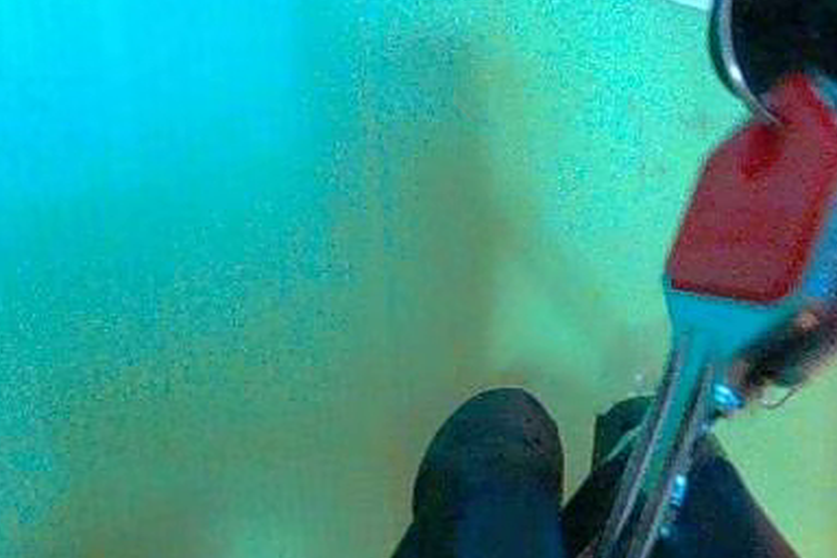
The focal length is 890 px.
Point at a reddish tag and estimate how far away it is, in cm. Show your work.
Location: (772, 182)
Opposite edges: (719, 297), (814, 86)
Span in the image = √((814 - 719)² + (297 - 86)²) = 231 px
Physical span ≈ 1.9 cm
Depth = focal length × physical span / span in the image = 890 × 1.9 / 231 = 7.3 cm
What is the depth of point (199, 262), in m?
0.159
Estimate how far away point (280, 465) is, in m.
0.178
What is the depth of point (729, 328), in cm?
7.5
